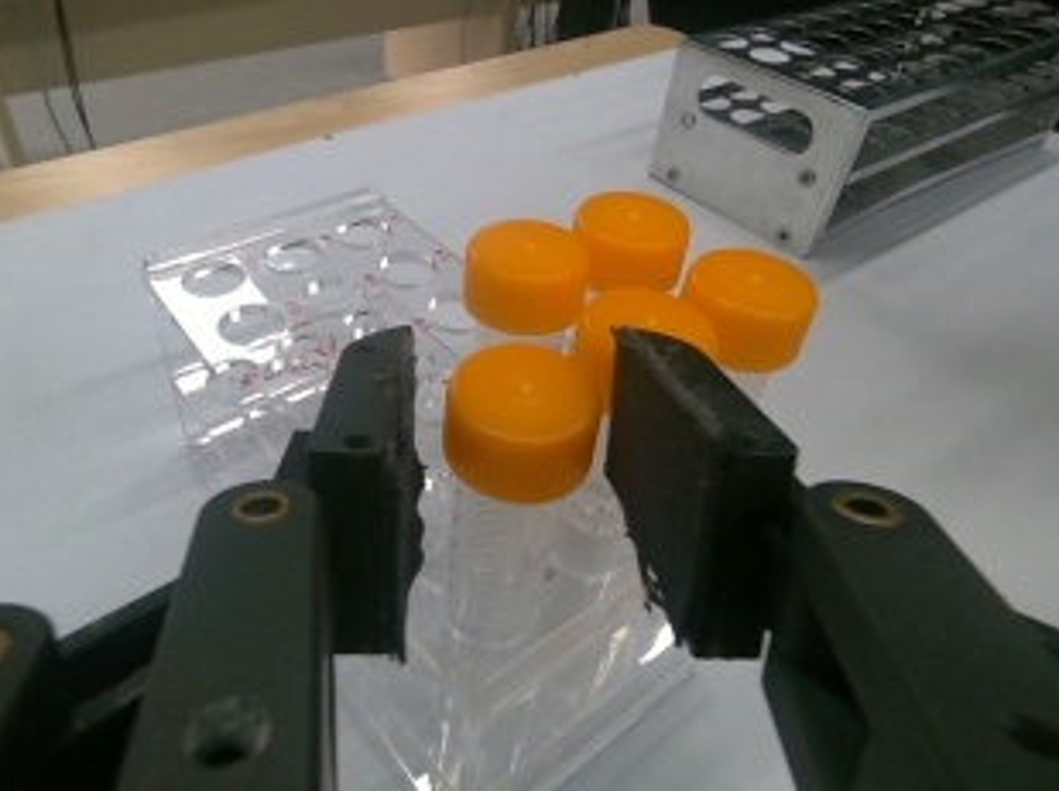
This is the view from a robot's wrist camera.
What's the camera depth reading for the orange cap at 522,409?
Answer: ~85 mm
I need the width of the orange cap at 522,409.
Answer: ~17 mm
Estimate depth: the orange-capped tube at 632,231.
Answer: ~130 mm
